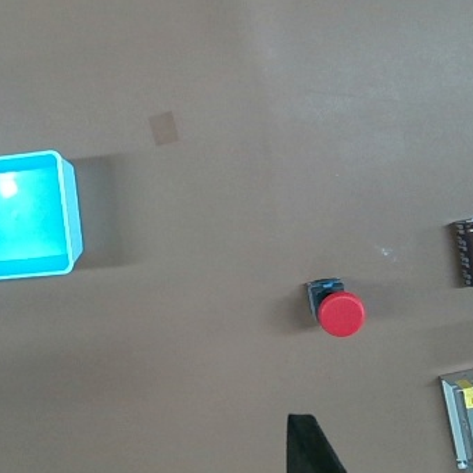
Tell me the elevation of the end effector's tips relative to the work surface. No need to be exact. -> roughly 15 in
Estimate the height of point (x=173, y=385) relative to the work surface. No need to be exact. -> roughly 0 in
